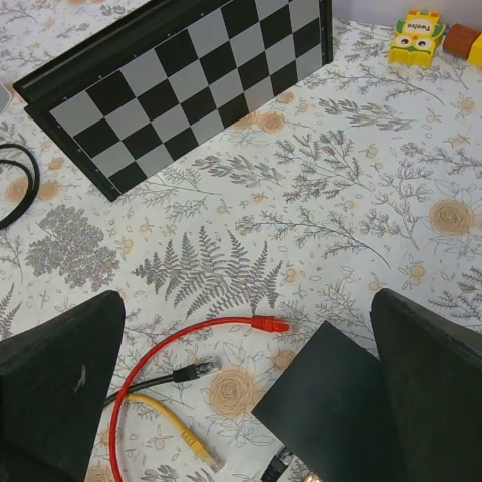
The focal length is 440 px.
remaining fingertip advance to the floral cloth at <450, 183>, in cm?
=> 24.3 cm
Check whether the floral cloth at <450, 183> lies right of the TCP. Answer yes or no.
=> Yes
